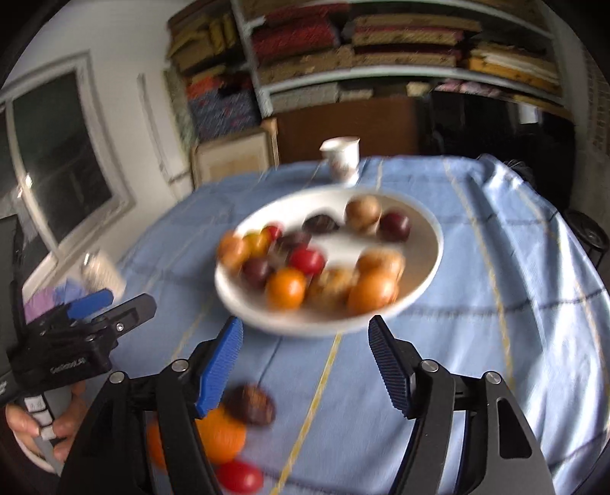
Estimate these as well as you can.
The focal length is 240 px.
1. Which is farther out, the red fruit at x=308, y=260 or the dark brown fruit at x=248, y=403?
the red fruit
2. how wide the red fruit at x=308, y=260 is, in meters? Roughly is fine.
~0.03m
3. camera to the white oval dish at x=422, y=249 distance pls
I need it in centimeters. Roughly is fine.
~23cm
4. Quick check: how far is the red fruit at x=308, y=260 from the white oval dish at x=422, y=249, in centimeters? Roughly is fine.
~12cm
